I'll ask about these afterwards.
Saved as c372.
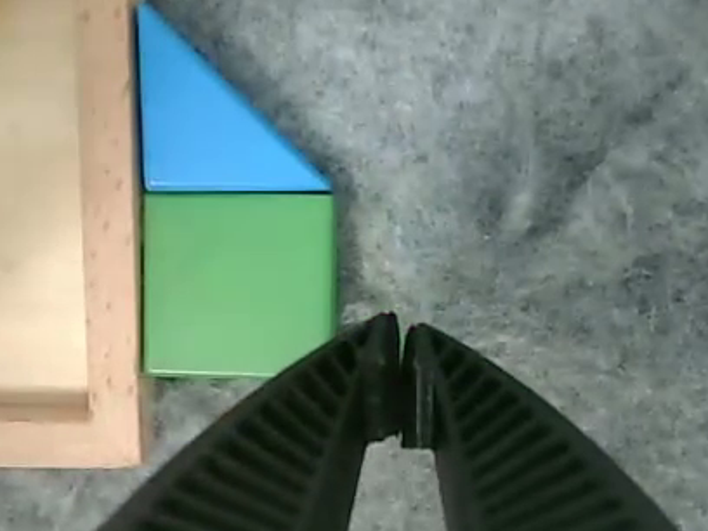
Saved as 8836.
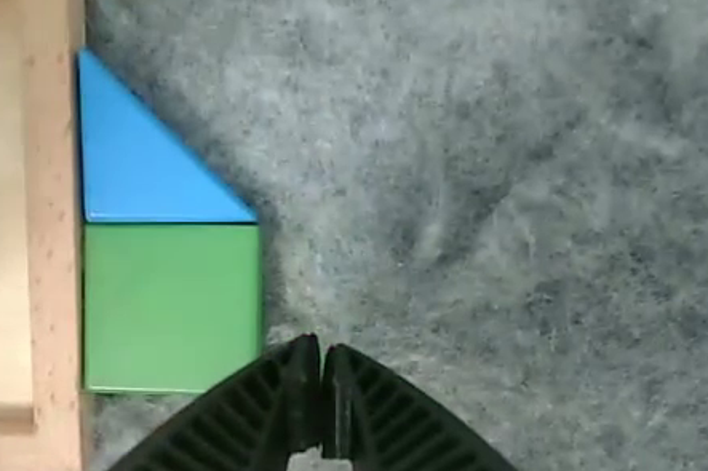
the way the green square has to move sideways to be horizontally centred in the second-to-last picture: right.
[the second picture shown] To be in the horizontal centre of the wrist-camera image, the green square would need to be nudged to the right.
